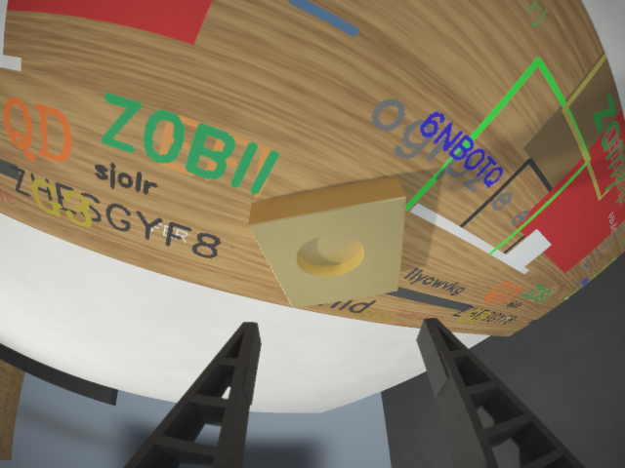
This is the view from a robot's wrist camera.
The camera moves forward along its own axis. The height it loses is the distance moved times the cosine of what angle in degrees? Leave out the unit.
47

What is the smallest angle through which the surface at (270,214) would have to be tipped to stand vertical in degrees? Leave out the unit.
0

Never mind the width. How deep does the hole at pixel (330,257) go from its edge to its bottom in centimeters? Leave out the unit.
0.7

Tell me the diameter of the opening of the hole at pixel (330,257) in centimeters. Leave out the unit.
3.0

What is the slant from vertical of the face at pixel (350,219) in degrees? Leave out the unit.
90

